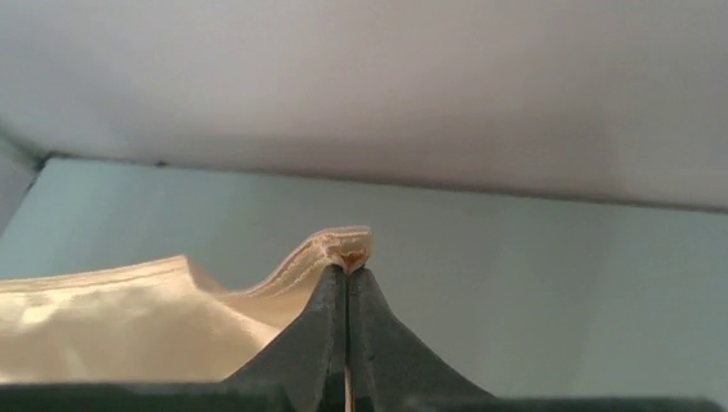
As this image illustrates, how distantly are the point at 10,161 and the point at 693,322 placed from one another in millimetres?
840

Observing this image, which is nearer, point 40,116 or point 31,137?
point 40,116

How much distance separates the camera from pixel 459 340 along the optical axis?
414mm

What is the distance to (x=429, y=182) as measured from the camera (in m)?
0.498

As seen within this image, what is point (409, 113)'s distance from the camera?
424 millimetres

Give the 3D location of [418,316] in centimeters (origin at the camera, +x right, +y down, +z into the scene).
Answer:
(4.2, 8.7, 43.6)

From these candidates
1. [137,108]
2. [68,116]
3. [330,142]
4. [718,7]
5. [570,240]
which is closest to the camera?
[718,7]

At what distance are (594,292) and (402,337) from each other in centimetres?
34.2

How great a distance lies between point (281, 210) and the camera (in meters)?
0.547

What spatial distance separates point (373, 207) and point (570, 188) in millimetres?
169

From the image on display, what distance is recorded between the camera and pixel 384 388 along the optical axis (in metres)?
0.074

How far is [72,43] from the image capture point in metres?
0.488

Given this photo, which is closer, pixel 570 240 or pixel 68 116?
pixel 570 240

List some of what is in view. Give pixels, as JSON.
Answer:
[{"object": "napkin", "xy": [61, 326]}]

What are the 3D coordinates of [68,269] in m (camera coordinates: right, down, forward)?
(-0.334, 0.072, 0.617)

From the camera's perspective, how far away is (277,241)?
0.528 meters

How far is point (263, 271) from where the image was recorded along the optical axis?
515mm

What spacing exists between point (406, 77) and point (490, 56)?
0.065 metres
